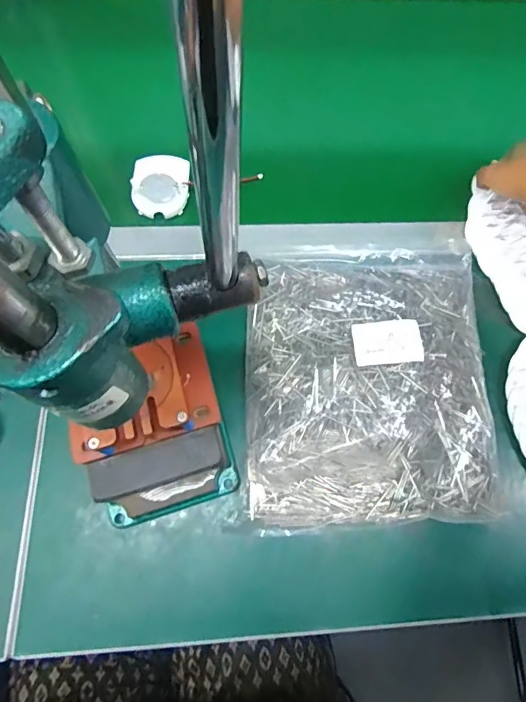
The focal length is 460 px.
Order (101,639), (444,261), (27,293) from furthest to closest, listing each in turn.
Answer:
(444,261)
(101,639)
(27,293)

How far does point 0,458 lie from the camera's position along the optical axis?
41.8 cm

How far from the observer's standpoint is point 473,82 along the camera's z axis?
0.58 m

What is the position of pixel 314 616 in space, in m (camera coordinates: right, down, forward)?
(0.045, 0.216, 0.387)

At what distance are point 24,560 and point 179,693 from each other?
0.26m

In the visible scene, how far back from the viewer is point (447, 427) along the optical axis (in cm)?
39.1

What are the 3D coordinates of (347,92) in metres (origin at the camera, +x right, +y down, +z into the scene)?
(0.117, -0.352, 0.596)

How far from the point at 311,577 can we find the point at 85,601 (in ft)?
0.59

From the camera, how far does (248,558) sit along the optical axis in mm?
395

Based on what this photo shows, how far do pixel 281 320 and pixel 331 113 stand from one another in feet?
1.15

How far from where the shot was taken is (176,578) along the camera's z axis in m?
0.40

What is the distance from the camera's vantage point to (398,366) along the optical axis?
39.2cm

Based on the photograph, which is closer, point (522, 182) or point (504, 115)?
point (522, 182)

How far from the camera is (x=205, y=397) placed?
37.1 centimetres

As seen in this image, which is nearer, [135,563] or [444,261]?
[135,563]

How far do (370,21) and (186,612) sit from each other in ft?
2.35

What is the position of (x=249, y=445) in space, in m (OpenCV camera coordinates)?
(-0.009, 0.083, 0.414)

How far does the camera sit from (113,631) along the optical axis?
1.272ft

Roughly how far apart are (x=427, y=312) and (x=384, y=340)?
0.176 ft

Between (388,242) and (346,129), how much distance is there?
232mm

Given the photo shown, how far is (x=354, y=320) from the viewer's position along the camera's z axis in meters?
0.41

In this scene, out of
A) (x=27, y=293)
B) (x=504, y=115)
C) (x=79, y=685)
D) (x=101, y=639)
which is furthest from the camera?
(x=504, y=115)

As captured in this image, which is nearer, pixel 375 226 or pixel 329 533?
pixel 329 533
